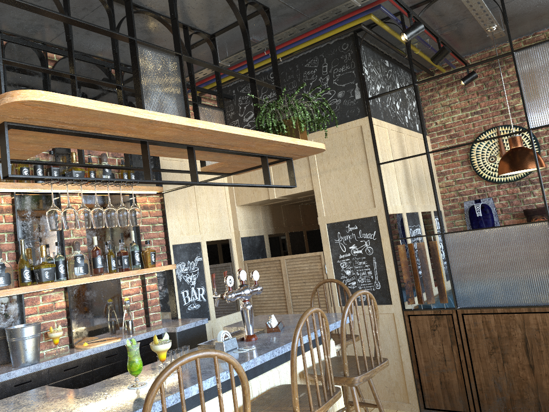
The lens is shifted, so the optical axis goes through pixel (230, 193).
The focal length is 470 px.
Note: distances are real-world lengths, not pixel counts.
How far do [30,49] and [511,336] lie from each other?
13.8ft

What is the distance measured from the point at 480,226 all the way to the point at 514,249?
174 centimetres

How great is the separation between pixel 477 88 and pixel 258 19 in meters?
2.91

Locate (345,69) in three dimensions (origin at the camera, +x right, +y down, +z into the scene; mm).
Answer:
(1062, -1142, 4341)

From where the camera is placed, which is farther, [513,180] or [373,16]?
[513,180]

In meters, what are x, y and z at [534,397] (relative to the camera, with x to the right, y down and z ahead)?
(2.18, 1.46, 3.38)

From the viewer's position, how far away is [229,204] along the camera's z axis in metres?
5.15

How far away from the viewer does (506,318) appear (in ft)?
11.5

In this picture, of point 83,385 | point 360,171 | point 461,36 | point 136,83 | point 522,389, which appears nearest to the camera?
point 136,83

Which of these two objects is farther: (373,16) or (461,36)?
(461,36)

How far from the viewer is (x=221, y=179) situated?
513 cm

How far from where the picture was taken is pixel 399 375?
4.00 metres

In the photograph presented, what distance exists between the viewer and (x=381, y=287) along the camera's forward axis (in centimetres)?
409

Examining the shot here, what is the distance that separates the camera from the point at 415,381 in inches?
153

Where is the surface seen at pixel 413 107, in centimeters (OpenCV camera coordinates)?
(207, -98, 533)

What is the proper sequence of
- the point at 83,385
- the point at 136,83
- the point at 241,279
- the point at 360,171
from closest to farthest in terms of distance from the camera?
the point at 136,83 → the point at 241,279 → the point at 83,385 → the point at 360,171

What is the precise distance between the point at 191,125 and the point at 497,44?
172 inches

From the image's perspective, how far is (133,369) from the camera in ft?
6.87

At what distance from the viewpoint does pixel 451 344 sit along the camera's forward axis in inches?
147

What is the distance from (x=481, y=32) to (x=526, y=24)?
42cm

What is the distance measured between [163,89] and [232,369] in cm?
157

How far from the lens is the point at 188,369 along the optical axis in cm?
230

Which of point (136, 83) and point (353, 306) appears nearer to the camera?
point (136, 83)
